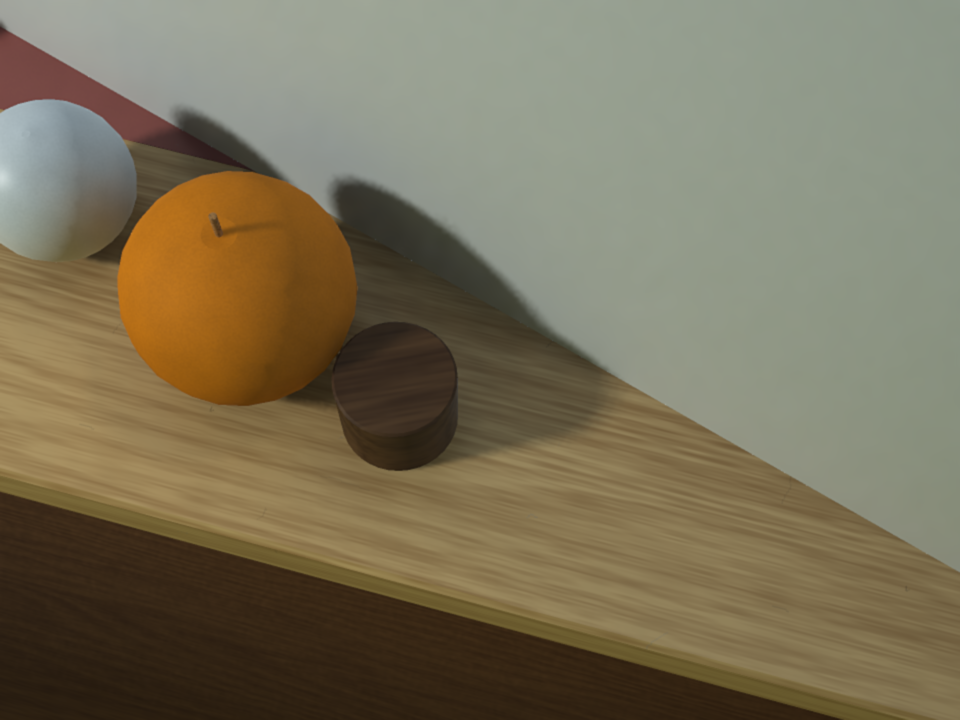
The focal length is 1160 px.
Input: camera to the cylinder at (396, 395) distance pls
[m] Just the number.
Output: 0.372
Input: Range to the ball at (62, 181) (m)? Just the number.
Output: 0.385
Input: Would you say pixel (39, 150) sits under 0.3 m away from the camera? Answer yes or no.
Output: No.
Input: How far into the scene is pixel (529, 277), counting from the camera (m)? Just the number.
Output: 0.389
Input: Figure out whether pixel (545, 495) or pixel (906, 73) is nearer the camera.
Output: pixel (906, 73)
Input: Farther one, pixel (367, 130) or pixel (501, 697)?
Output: pixel (501, 697)
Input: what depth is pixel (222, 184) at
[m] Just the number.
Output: 0.366
